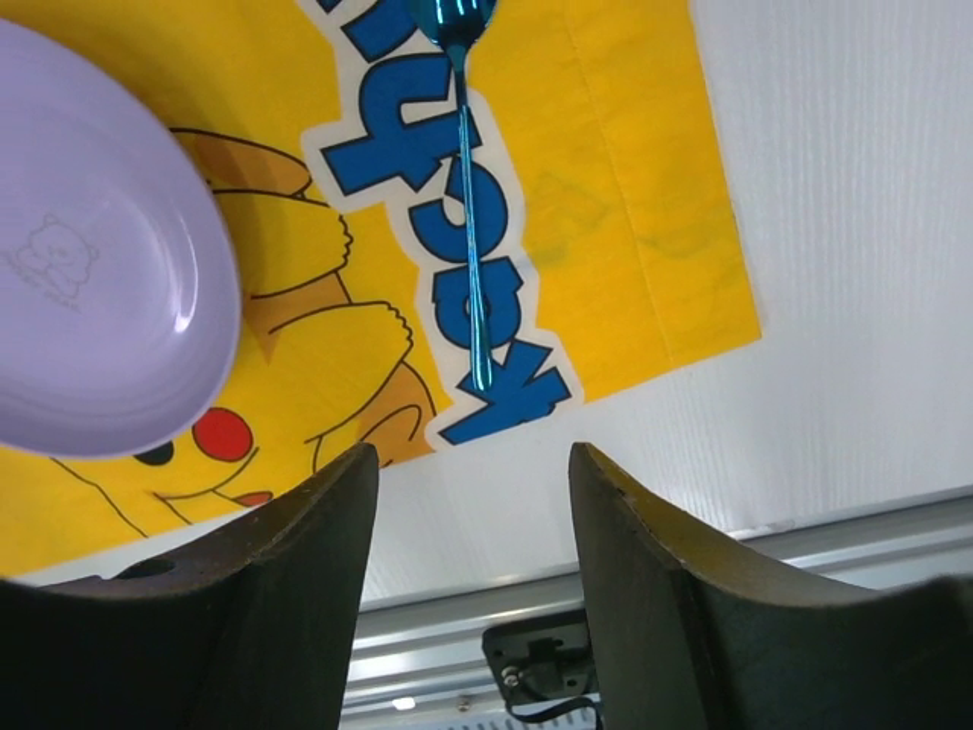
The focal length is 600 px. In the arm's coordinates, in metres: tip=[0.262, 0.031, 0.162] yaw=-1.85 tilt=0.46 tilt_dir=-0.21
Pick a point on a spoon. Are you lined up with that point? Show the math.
Spoon: at (453, 23)
Where the gripper would land: (485, 286)
Error right in the picture ≈ -0.012 m
Error up in the picture ≈ 0.109 m
Picture right, in the arm's axes = (cos(yaw), sin(yaw)) = (cos(-1.85), sin(-1.85)) = (-0.276, -0.961)
Picture up, in the arm's axes = (-sin(yaw), cos(yaw)) = (0.961, -0.276)
Move = error right · picture right + error up · picture up = -0.012 · (-0.276, -0.961) + 0.109 · (0.961, -0.276) = (0.108, -0.019) m
Goal = tip + move = (0.262, 0.031) + (0.108, -0.019) = (0.370, 0.012) m
Length of the move = √(0.108² + (-0.019)²) = 0.110 m
Lined up (within 0.02 m)? 0.110 ≥ 0.02, so no
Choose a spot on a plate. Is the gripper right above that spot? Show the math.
Plate: at (119, 282)
Where the gripper would land: (485, 286)
Error right in the picture ≈ -0.177 m
Error up in the picture ≈ 0.000 m
Picture right, in the arm's axes = (cos(yaw), sin(yaw)) = (cos(-1.85), sin(-1.85)) = (-0.276, -0.961)
Picture up, in the arm's axes = (-sin(yaw), cos(yaw)) = (0.961, -0.276)
Move = error right · picture right + error up · picture up = -0.177 · (-0.276, -0.961) + 0.000 · (0.961, -0.276) = (0.049, 0.170) m
Goal = tip + move = (0.262, 0.031) + (0.049, 0.170) = (0.311, 0.201) m
Length of the move = √(0.049² + 0.170²) = 0.177 m
Lined up (within 0.02 m)? 0.177 ≥ 0.02, so no
